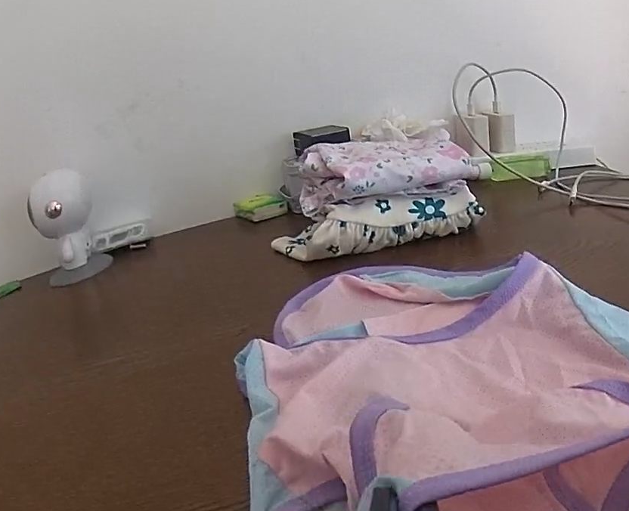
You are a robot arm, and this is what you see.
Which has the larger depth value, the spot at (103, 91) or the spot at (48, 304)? The spot at (103, 91), by depth.
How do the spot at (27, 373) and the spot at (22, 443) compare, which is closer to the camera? That would be the spot at (22, 443).
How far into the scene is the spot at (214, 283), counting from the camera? Roughly 0.531 m from the viewpoint.
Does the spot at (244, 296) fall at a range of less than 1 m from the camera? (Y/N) Y
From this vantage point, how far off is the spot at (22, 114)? 0.657 m from the camera.
